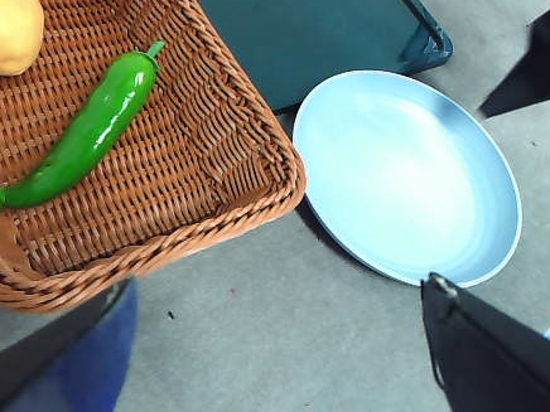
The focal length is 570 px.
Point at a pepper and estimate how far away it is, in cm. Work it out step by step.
Location: (119, 96)
Endpoints: (14, 207), (156, 60)
Apparent size = √((156 - 14)² + (207 - 60)²) = 204 px
Actual size ≈ 13.2 cm
Depth = focal length · actual size / apparent size = 570 · 13.2 / 204 = 36.9 cm
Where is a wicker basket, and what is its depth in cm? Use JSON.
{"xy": [206, 165], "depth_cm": 39.7}
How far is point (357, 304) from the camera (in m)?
0.39
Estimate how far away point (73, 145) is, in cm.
34.8
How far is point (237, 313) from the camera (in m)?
0.36
